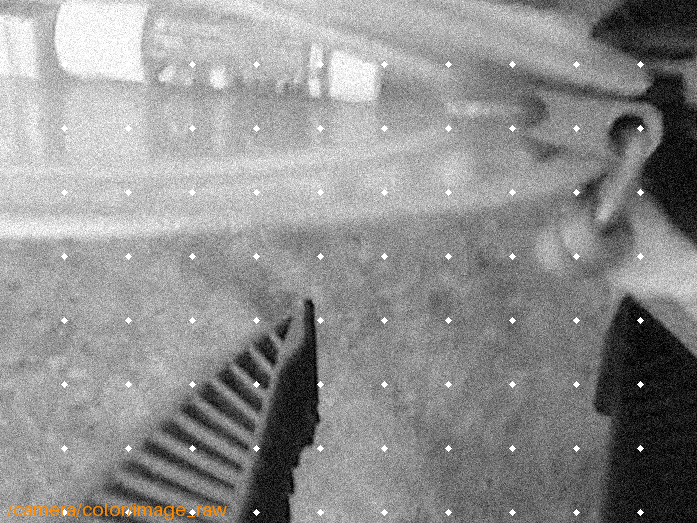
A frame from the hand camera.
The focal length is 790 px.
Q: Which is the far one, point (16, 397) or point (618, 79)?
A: point (16, 397)
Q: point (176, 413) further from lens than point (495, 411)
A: no
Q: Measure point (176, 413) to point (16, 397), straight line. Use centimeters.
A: 17.6 centimetres
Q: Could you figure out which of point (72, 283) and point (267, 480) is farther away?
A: point (72, 283)
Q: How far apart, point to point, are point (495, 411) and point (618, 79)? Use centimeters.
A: 13.1 centimetres
